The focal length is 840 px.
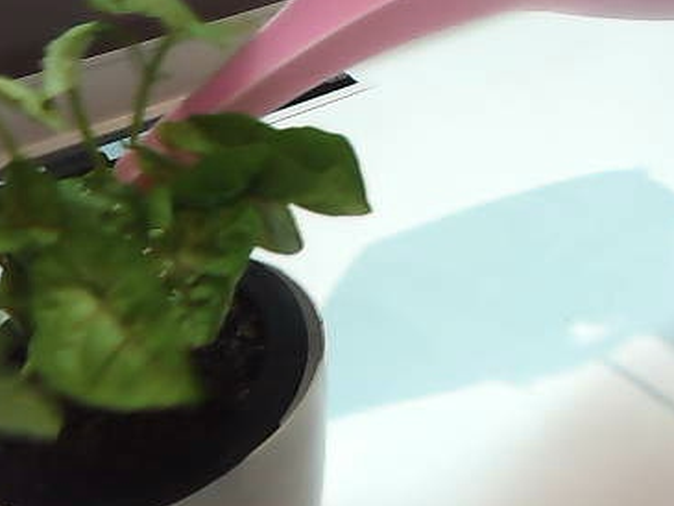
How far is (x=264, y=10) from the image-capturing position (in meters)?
0.803

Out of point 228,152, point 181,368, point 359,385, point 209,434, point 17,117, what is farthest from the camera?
point 17,117

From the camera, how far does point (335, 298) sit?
0.536 metres

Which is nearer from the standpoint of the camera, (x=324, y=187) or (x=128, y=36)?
(x=324, y=187)

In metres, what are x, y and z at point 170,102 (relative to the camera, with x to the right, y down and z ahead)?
(-0.152, -0.138, 0.774)

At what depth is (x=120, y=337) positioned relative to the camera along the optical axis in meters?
0.222

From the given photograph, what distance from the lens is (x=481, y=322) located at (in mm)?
503

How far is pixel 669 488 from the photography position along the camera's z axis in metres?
0.401

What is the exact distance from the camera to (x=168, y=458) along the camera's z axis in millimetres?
291

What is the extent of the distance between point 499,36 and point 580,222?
1.024 feet

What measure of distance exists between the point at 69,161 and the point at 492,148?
0.351m

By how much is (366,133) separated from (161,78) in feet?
0.668

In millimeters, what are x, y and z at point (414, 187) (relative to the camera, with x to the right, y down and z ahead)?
(58, -49, 624)

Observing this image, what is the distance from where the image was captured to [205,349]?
0.330 metres

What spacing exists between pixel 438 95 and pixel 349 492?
0.413 m

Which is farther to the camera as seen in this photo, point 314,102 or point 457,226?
point 314,102

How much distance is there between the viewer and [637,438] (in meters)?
0.424

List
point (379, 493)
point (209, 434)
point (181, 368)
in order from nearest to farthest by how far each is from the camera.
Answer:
point (181, 368)
point (209, 434)
point (379, 493)

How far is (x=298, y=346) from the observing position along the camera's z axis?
0.324 meters

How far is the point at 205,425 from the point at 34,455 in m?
0.059

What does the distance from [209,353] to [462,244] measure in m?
0.274

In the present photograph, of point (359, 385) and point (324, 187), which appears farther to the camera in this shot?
point (359, 385)

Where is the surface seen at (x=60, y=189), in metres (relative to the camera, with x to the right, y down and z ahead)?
(-0.083, -0.019, 0.257)
